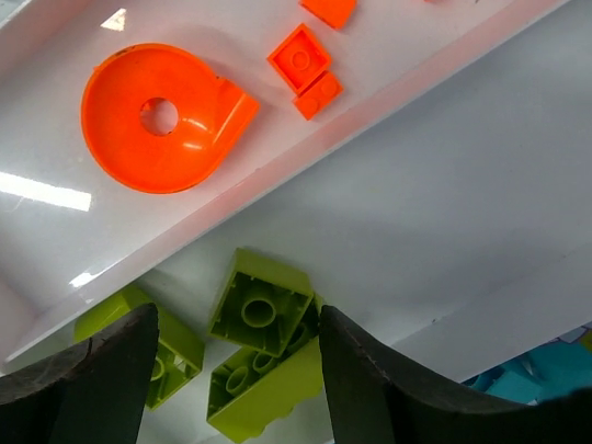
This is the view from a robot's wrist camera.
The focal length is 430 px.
> Which direction, left or right, would a camera pan that heads toward the white tray @ column 8, row 268?
Left
> To centre the white tray @ column 8, row 268 in a zoomed-in view, which direction should the image itself be dragged, left or right?
Right
